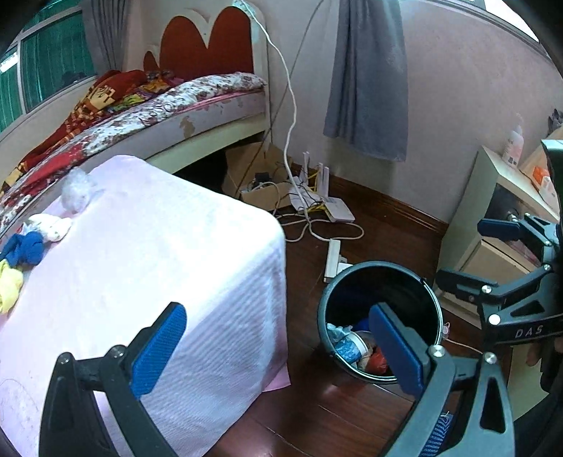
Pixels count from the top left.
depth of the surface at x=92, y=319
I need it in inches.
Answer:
5.1 in
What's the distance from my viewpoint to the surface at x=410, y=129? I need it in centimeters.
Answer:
65.8 cm
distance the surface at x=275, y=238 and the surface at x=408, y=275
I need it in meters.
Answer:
0.326 m
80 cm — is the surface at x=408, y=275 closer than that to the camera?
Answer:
Yes
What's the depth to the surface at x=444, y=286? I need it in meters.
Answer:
0.127 m
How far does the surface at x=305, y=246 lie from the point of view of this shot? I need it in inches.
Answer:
30.6 in
